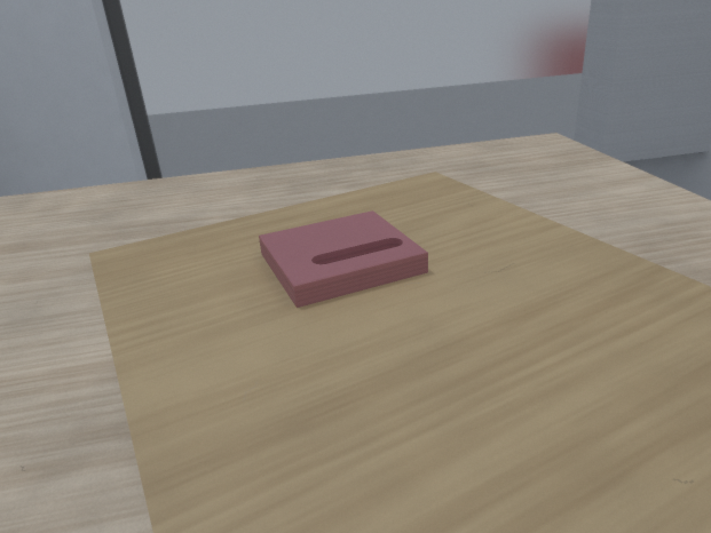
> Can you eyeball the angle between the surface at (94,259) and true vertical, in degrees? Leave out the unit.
87
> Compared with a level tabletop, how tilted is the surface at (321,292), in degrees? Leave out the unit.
90
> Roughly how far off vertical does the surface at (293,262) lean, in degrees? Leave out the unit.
90
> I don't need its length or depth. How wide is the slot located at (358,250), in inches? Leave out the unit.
0.5
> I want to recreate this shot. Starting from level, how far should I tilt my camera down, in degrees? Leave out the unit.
27
